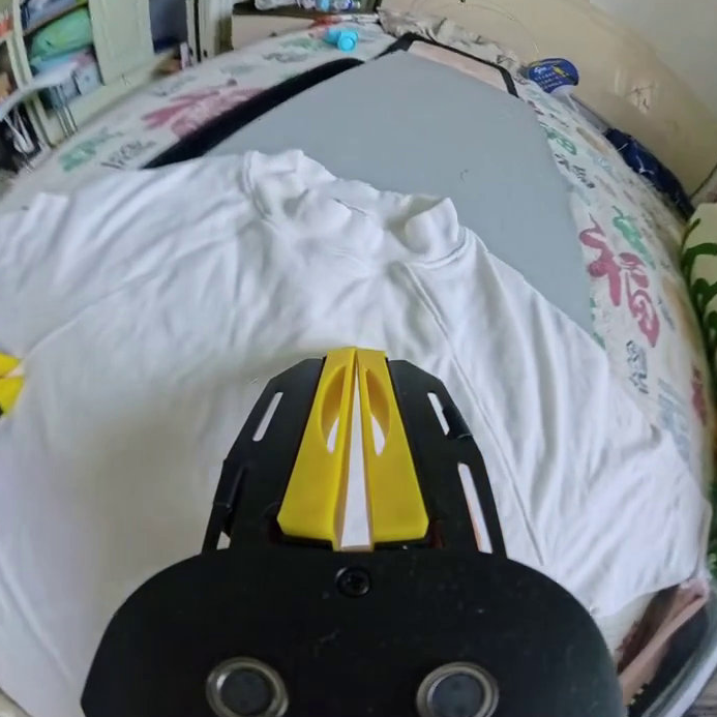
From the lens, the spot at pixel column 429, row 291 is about 22.8 centimeters away.
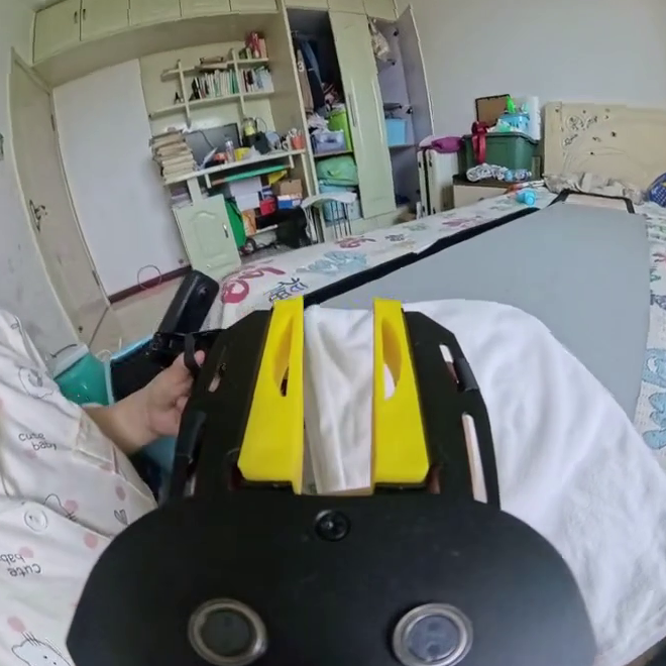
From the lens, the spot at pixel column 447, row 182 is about 225.6 centimeters away.
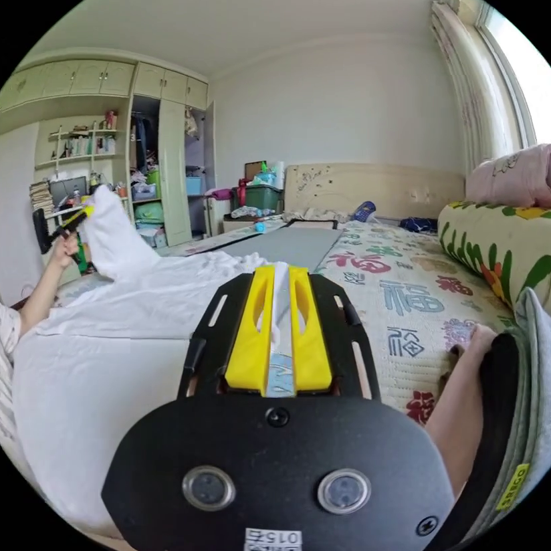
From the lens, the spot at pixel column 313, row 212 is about 193.1 centimeters away.
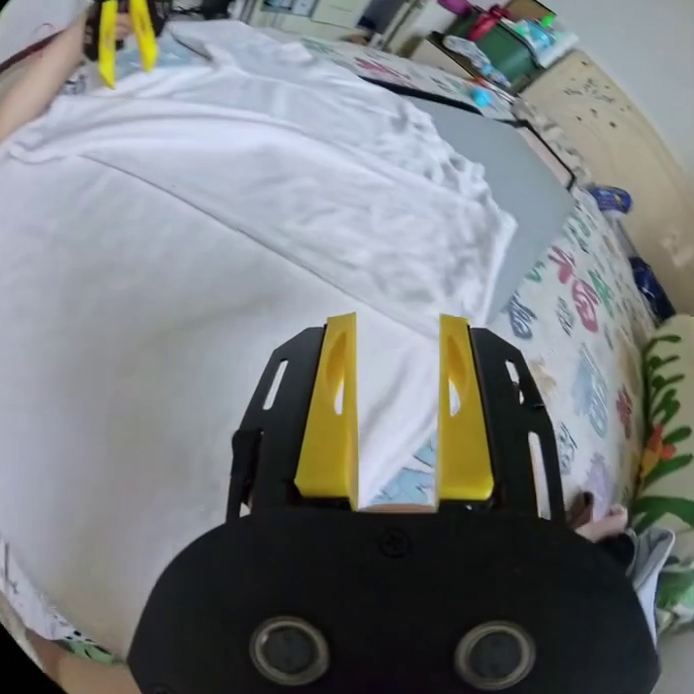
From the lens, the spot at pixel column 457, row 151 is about 49.2 centimeters away.
